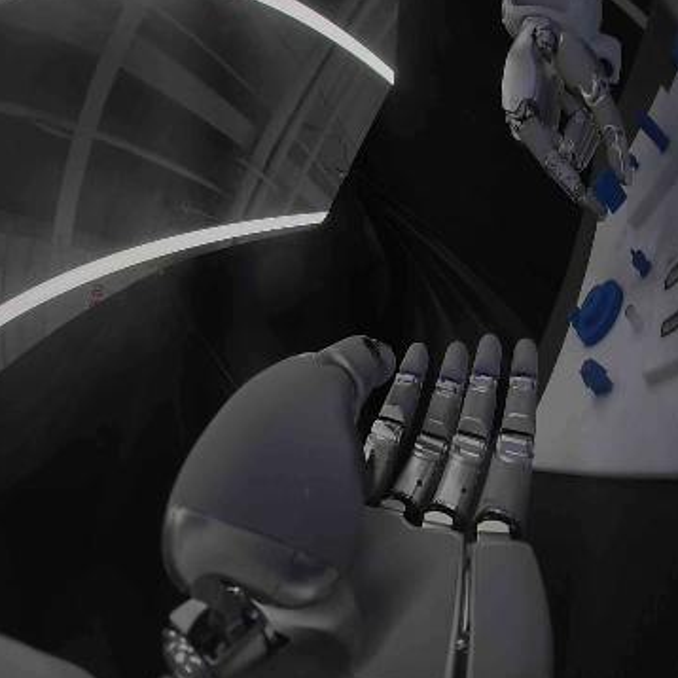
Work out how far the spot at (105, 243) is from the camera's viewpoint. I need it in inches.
68.9 in
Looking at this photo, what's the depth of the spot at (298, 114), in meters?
2.460 m
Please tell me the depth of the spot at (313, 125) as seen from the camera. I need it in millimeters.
2702 mm
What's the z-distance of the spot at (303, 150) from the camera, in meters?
2.818 m
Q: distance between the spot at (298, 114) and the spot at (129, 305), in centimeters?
258.7 cm
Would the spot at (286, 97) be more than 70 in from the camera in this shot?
yes
